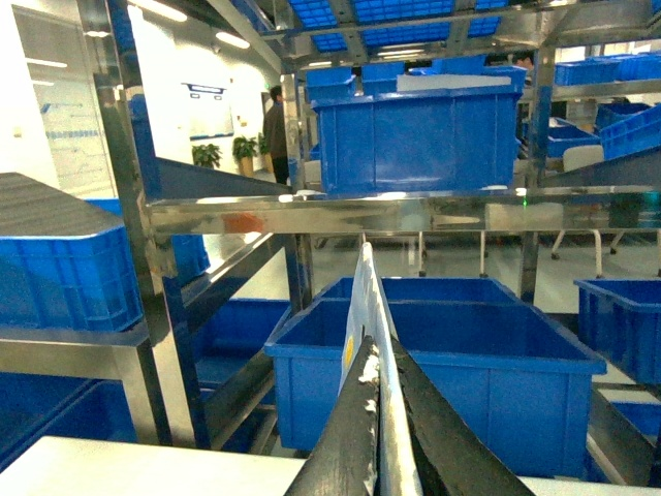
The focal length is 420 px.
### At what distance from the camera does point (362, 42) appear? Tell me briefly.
The depth is 94.0 cm.

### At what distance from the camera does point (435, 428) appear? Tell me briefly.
The depth is 6.9 cm.

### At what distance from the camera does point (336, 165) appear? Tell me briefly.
The depth is 75.8 cm.

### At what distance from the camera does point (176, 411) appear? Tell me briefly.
The depth is 60.1 cm.

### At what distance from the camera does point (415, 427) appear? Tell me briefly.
The depth is 7.1 cm.

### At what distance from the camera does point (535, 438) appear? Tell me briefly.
The depth is 57.5 cm.

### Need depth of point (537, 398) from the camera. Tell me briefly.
The depth is 56.5 cm.

